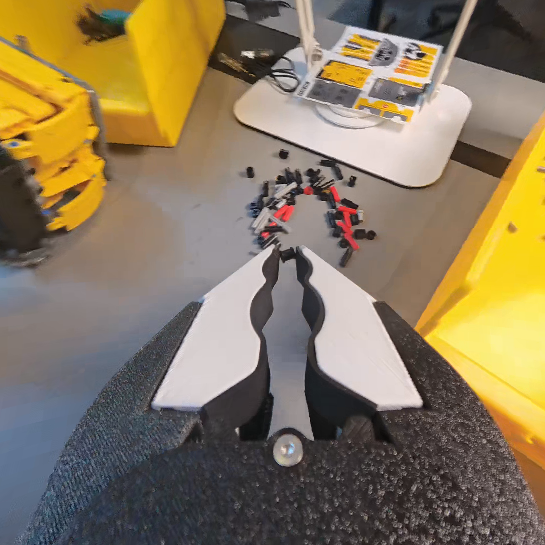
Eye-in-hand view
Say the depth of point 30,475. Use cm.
17.0
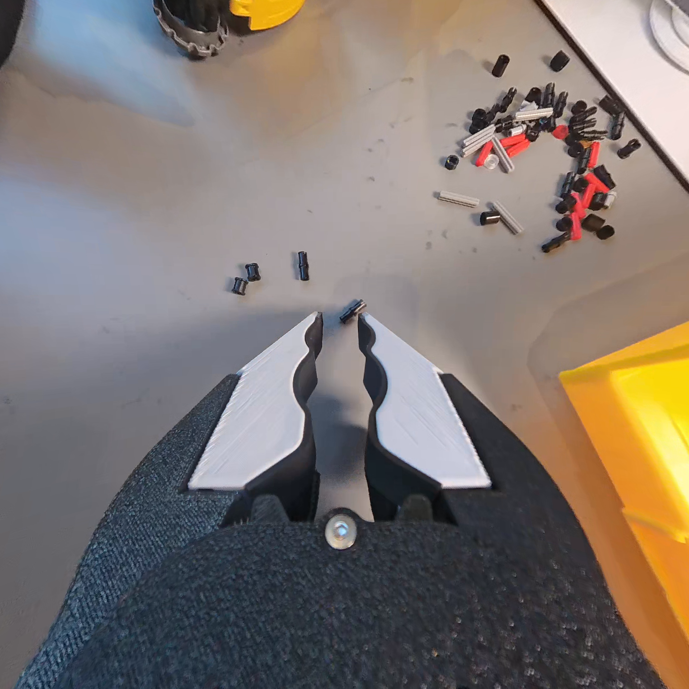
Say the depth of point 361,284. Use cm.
16.6
